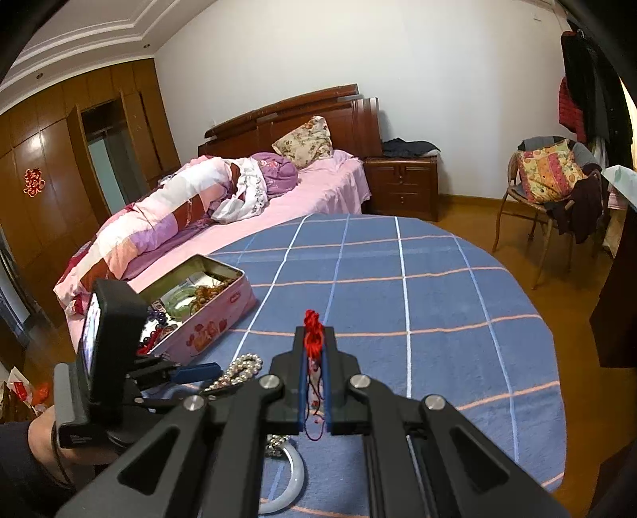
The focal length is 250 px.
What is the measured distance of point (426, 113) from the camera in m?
1.44

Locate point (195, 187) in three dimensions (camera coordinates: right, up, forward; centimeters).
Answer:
(-52.3, 38.5, 97.3)

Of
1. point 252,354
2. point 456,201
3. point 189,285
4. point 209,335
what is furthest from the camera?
point 456,201

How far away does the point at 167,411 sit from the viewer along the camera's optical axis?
0.441ft

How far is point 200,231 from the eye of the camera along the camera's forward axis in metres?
1.08

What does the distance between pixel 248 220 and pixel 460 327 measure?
0.97m

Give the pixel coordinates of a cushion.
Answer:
[550, 171]

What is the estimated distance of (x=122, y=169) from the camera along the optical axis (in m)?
2.35

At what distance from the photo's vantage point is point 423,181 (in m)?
1.44

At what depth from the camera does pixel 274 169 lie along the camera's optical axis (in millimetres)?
1252

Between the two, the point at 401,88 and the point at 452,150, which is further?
the point at 452,150

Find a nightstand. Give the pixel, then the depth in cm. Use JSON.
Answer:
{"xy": [402, 187], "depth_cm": 154.4}

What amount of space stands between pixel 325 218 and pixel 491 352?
0.38 m

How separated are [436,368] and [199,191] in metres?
1.11

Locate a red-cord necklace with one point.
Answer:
(313,328)

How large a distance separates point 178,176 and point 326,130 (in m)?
1.18

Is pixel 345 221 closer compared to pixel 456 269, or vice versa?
pixel 456 269

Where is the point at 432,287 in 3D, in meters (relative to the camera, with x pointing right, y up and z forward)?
(0.145, -0.017, 0.267)

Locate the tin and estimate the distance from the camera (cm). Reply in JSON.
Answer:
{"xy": [215, 323], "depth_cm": 27.5}

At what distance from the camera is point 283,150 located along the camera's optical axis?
1718 millimetres

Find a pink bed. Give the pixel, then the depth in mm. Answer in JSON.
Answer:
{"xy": [229, 232], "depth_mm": 974}

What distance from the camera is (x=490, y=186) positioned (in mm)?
1519
